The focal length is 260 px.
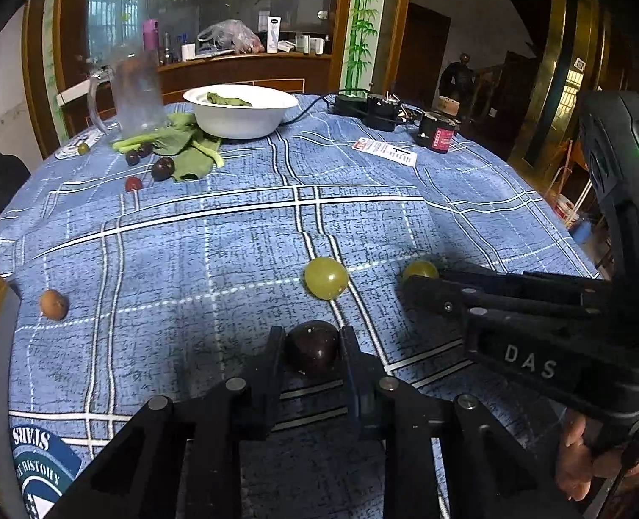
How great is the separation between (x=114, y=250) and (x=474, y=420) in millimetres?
230

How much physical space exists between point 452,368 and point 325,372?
3.02 inches

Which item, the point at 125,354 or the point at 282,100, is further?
the point at 282,100

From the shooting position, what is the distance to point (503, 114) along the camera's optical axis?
2168mm

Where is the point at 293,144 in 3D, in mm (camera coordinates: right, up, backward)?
(-31, 140, -294)

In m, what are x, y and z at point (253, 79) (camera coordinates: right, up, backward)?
(-0.246, 0.689, -0.798)

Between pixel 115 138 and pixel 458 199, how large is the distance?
0.534 m

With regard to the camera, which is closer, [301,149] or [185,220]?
[185,220]

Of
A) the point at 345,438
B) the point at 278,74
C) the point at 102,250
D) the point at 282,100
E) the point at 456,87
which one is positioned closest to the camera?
the point at 345,438

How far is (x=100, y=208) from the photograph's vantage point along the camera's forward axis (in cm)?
17.9

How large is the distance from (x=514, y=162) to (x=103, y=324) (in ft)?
8.547

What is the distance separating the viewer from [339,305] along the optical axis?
0.500 ft

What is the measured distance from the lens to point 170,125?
0.310 metres

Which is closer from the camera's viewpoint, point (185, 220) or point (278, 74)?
point (185, 220)

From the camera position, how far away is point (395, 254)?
0.182 metres

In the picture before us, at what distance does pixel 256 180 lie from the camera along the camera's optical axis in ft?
0.740

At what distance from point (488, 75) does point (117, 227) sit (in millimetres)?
3623

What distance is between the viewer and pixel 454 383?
0.399ft

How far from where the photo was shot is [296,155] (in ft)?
0.896

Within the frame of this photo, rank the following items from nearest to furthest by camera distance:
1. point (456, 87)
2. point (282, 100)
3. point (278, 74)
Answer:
1. point (282, 100)
2. point (278, 74)
3. point (456, 87)

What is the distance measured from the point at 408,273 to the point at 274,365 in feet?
0.345

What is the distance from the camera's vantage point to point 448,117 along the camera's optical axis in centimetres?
31.9

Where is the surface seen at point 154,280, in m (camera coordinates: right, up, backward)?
(-0.109, -0.013, -0.146)
